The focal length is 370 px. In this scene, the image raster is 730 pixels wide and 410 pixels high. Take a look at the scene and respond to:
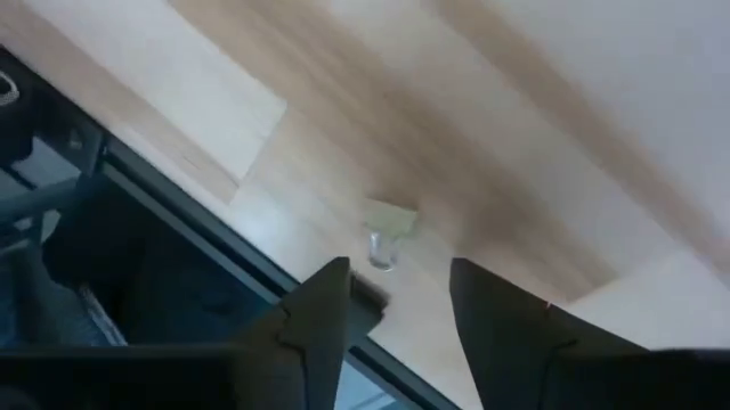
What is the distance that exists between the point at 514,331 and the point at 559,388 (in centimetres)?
1.4

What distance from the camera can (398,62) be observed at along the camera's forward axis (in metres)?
0.089

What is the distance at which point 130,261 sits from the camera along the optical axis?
0.149 m

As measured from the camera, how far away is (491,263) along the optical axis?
0.358ft

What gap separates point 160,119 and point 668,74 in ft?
0.448

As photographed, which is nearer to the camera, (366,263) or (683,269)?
(683,269)

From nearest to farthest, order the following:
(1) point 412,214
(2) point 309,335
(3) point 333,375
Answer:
(2) point 309,335, (3) point 333,375, (1) point 412,214

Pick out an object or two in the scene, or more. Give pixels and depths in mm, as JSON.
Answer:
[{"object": "small pale binder clip", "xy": [388, 222], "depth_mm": 112}, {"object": "black frame rail", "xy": [171, 216], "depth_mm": 139}]

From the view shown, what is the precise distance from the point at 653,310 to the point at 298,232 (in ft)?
0.350

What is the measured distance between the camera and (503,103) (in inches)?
3.41

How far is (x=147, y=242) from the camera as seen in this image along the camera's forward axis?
14.4 cm

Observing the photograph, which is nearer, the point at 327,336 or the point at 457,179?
the point at 327,336

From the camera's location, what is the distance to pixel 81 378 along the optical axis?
3.6 cm

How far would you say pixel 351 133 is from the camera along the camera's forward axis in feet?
0.336

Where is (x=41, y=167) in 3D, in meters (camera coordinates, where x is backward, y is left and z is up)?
(-0.135, 0.120, 0.015)

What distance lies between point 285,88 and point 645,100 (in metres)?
0.085

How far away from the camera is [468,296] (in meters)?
0.091

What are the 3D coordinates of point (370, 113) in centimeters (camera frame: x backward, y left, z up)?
(-9.8, -0.1, 2.5)
